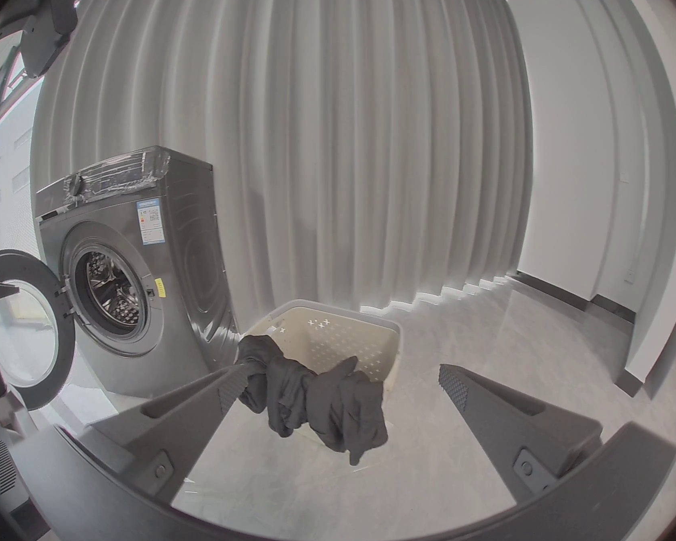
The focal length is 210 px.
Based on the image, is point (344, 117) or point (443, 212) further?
point (443, 212)

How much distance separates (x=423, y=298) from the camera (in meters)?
1.382

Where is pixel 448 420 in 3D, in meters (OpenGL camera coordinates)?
(0.366, -0.510, -0.565)

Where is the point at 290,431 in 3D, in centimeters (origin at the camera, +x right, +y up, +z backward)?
(-11.5, -38.6, -42.5)

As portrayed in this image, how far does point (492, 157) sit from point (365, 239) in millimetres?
1065

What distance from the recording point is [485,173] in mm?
1116

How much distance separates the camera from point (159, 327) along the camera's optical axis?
499 mm

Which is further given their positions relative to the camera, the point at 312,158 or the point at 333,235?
the point at 333,235

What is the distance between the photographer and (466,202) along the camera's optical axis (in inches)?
45.60

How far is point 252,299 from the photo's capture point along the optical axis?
1.024 m

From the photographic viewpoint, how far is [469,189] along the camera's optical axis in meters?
1.127

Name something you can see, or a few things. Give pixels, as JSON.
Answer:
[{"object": "plain white wall", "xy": [601, 154]}]

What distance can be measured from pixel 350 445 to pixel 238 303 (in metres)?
0.820

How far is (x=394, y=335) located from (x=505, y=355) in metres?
0.726

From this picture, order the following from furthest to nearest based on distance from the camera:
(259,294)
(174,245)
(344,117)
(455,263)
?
1. (455,263)
2. (259,294)
3. (344,117)
4. (174,245)

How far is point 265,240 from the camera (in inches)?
35.66

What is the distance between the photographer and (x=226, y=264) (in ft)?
2.847

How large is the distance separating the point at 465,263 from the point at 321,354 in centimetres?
115.2
